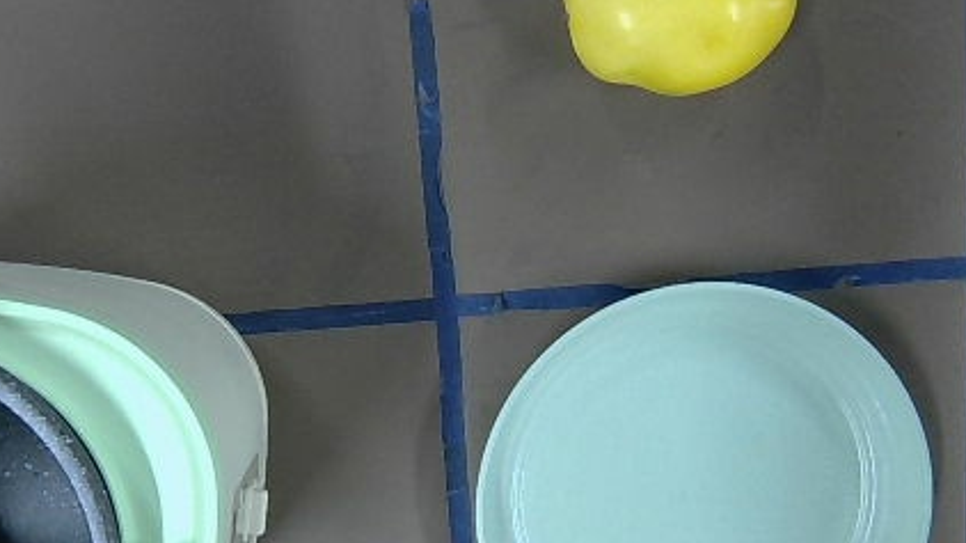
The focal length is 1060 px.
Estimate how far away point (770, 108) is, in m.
0.463
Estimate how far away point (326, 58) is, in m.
0.458
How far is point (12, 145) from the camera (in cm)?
46.2
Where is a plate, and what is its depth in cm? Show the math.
Location: (706, 489)
Endpoints: (477, 504), (930, 504)
Size in pixels = 930 − 477 = 453 px
Actual size ≈ 20.4 cm
Depth = focal length × actual size ÷ size in pixels = 1060 × 20.4 ÷ 453 = 47.7 cm
